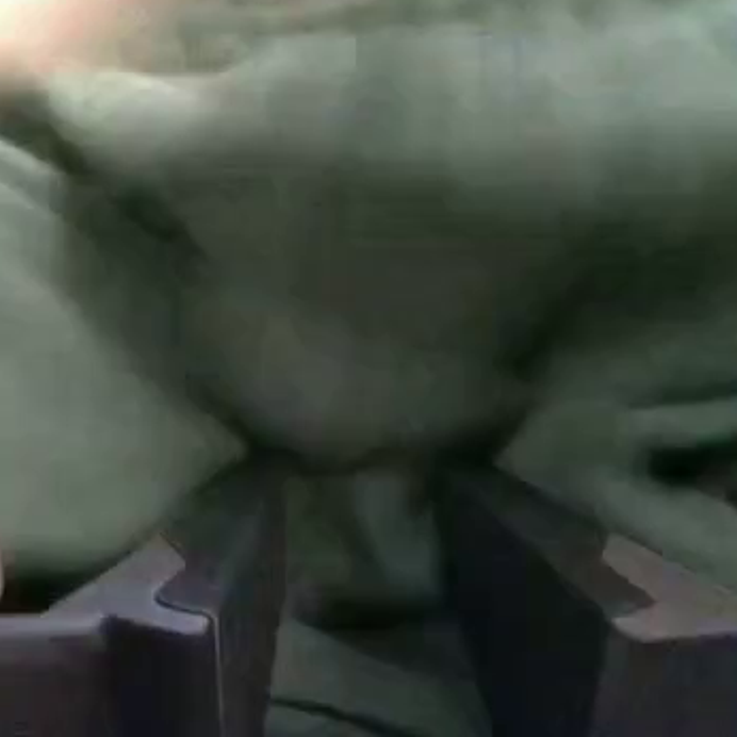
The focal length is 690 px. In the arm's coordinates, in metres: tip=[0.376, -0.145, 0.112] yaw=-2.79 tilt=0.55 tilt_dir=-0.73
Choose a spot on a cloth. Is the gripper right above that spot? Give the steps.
Cloth: pixel (352, 427)
Going straight down, the gripper lands at: (359, 473)
Gap right in the picture ≈ 0.001 m
Gap up in the picture ≈ 0.007 m
Picture right, in the arm's axes = (cos(yaw), sin(yaw)) = (cos(-2.79), sin(-2.79)) = (-0.939, -0.344)
Picture up, in the arm's axes = (-sin(yaw), cos(yaw)) = (0.344, -0.939)
Move = gap right × picture right + gap up × picture up = 0.001 × (-0.939, -0.344) + 0.007 × (0.344, -0.939) = (0.001, -0.007) m
New position = tip + move = (0.376, -0.145) + (0.001, -0.007) = (0.377, -0.152) m
Distance to move = √(0.001² + (-0.007)²) = 0.007 m
Lined up (within 0.02 m)? 0.007 < 0.02, so yes
